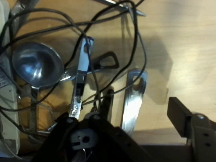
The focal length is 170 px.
Figure out whether the round metal scoop near (38,64) or the shiny silver handle near (133,99) is nearer the camera.
The round metal scoop.
Determine whether point (157,99) or point (202,43) is closer to the camera.
Point (202,43).
depth from camera for point (191,50)
[centimeters]
15.5 centimetres.
